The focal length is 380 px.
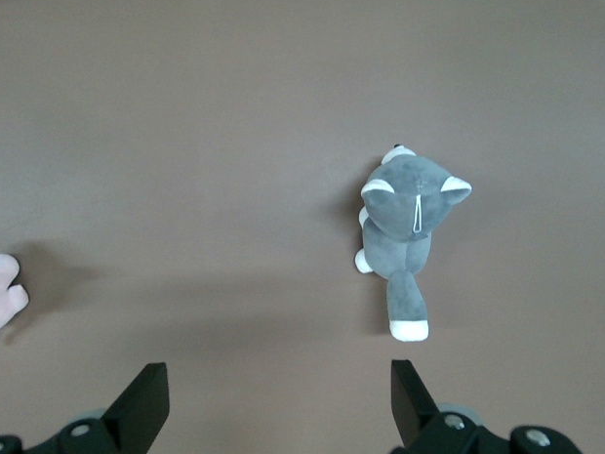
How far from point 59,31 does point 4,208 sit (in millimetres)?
298

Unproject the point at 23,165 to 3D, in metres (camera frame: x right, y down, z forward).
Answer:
(-0.451, -0.100, 0.609)

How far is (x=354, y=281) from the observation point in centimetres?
62.4

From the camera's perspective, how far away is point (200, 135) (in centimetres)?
61.3

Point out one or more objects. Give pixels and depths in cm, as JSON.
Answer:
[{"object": "husky plush", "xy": [407, 232], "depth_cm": 49.2}]

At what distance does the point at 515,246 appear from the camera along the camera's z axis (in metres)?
0.626

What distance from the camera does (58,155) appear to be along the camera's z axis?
60.9cm

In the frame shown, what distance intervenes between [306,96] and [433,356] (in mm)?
481

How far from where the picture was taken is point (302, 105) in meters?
0.615

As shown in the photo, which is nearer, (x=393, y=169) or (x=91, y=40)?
(x=393, y=169)

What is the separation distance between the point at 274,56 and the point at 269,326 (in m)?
0.442

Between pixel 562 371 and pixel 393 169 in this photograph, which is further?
pixel 562 371

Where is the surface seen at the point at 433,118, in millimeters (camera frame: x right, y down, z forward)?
(216, -178, 619)

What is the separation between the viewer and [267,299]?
622 millimetres

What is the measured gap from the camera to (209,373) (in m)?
0.624

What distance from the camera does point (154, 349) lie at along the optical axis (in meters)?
0.621

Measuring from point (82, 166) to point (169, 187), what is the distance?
0.145m

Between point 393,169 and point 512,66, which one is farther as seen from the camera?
point 512,66
